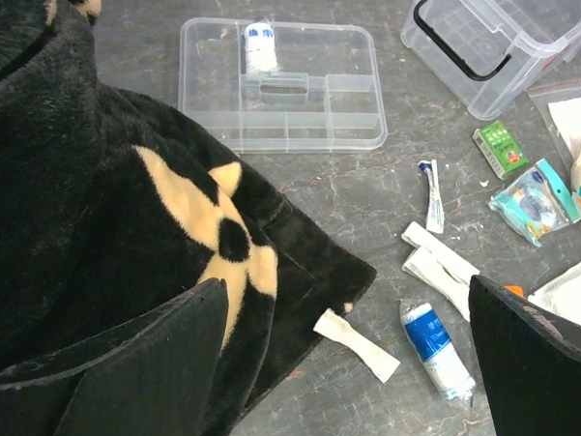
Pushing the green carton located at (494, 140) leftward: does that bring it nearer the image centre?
yes
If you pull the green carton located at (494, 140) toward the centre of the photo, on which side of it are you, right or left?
left
